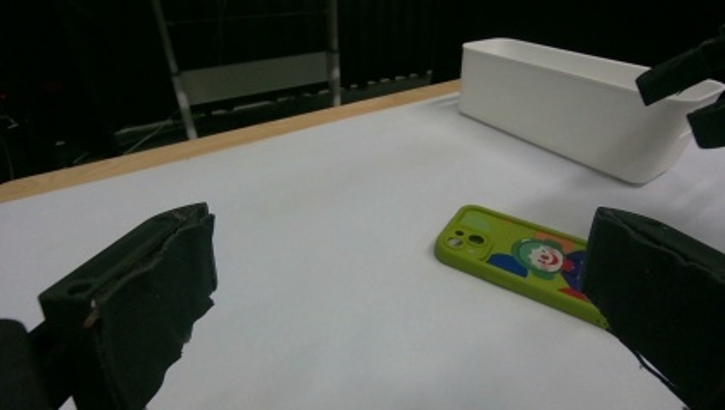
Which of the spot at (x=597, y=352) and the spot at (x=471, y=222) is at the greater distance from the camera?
spot at (x=471, y=222)
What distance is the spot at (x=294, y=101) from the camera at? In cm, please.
231.4
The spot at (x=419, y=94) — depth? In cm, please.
67.2
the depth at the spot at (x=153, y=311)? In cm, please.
6.6
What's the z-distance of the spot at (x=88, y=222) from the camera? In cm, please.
33.0
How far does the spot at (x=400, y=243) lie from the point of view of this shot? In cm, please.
31.2
